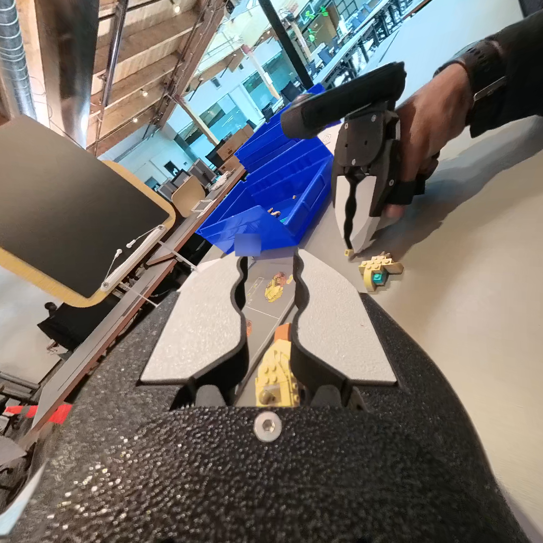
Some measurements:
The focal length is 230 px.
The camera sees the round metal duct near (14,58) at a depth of 2.03 metres.
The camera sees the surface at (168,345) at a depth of 0.07 metres.
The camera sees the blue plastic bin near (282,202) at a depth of 0.60 metres.
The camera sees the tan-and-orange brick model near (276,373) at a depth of 0.18 metres.
